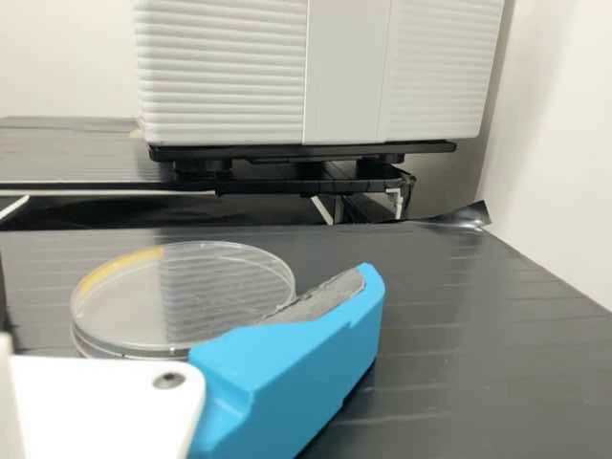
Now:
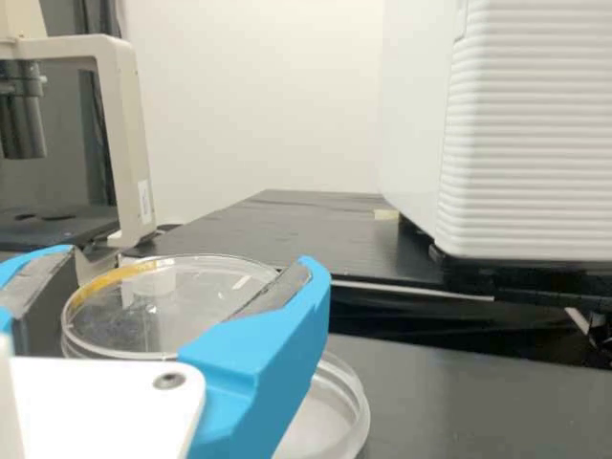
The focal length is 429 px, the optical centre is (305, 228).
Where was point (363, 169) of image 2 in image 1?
[130, 91]
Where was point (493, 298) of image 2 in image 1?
[215, 192]
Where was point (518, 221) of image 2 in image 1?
[208, 105]
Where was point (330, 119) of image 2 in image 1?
[81, 31]
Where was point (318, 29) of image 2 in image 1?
out of view
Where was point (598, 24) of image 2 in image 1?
out of view
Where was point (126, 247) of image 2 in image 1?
out of view
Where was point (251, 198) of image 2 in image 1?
out of view
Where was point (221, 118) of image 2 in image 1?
out of view
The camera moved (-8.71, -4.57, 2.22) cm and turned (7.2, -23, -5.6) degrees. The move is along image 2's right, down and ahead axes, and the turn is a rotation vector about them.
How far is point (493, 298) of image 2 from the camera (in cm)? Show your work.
Same point in image 1: (215, 192)
Lens distortion: small
Corrected for the turn = (215, 192) rotated by (-7.2, 23, 5.6) degrees = (391, 247)
Disparity in x = 391 − 493 = -102 px
Pixels from centre = 391 − 305 = 86 px
Depth = (focal length × move right − pixels from centre × move ahead) / disparity = (429 × (-8.71) − 86 × 2.22) / (-102) = (-3736.59 − 190.92) / (-102) = -3927.51 / (-102) = 38.5 cm
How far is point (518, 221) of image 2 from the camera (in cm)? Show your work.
Same point in image 1: (208, 105)
Lens distortion: small
Corrected for the turn = (208, 105) rotated by (-7.2, 23, 5.6) degrees = (392, 162)
Disparity in x = 392 − 518 = -126 px
Pixels from centre = 392 − 305 = 87 px
Depth = (focal length × move right − pixels from centre × move ahead) / disparity = (429 × (-8.71) − 87 × 2.22) / (-126) = (-3736.59 − 193.14) / (-126) = -3929.73 / (-126) = 31.2 cm
